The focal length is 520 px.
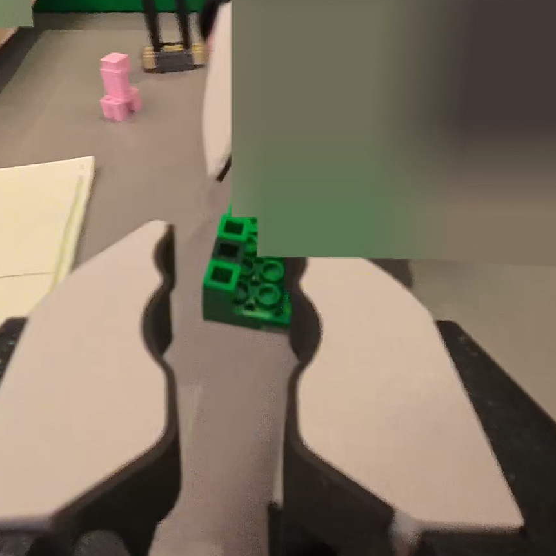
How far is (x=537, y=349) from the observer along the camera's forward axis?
0.222 meters

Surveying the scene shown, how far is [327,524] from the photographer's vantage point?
0.077m

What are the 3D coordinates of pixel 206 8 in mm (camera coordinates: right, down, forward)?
(-30, -105, 197)

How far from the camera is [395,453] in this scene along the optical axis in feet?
0.240

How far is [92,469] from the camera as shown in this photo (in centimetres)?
6.7

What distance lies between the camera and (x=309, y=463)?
7.2 centimetres

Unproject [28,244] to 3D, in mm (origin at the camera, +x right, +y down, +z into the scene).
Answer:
(-134, -18, 262)

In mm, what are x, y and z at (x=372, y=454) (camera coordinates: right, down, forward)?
(12, 24, 73)

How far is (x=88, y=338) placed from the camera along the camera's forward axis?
0.087 meters

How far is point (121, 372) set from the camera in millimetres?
81

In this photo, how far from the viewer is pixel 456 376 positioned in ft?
0.284

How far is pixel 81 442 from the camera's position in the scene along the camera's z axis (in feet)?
0.229
